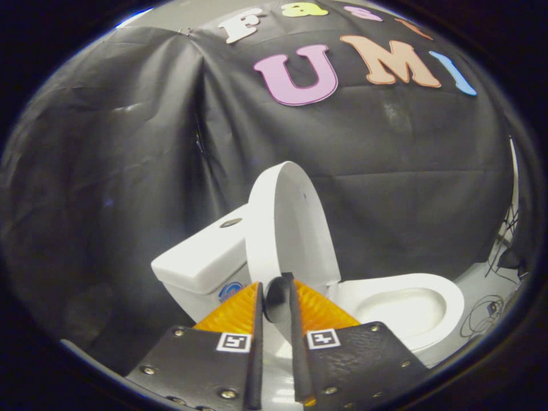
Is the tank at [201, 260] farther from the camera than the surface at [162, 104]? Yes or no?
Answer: no
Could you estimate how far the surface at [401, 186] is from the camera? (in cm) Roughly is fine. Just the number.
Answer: 55
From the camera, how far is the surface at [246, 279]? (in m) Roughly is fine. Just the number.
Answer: 0.21
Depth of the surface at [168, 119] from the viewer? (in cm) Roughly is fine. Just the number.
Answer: 48
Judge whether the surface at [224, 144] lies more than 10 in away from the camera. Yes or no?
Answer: yes
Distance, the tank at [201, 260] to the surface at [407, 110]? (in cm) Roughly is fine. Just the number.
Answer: 77
